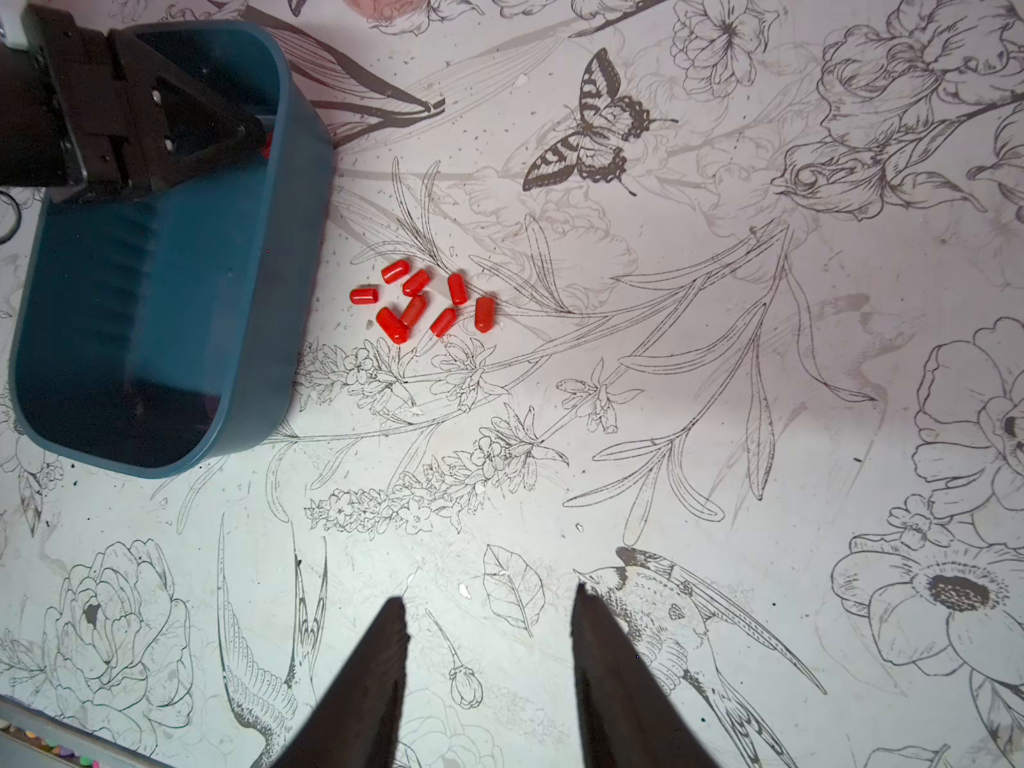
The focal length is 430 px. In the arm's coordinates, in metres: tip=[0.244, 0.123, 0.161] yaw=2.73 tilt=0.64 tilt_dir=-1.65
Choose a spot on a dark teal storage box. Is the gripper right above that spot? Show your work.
Dark teal storage box: pixel (167, 286)
Where the gripper would land: (558, 511)
Offset right in the image: about -0.286 m
Offset up in the image: about 0.140 m
Image right, in the arm's axes = (cos(yaw), sin(yaw)) = (cos(2.73), sin(2.73)) = (-0.916, 0.400)
Image up, in the arm's axes = (-sin(yaw), cos(yaw)) = (-0.400, -0.916)
Move = offset right * image right + offset up * image up = -0.286 * (-0.916, 0.400) + 0.140 * (-0.400, -0.916) = (0.206, -0.243) m
Goal = tip + move = (0.244, 0.123) + (0.206, -0.243) = (0.450, -0.120) m
Length of the move = sqrt(0.206^2 + (-0.243)^2) = 0.319 m
Lined up (within 0.02 m)? 0.319 >= 0.02, so no
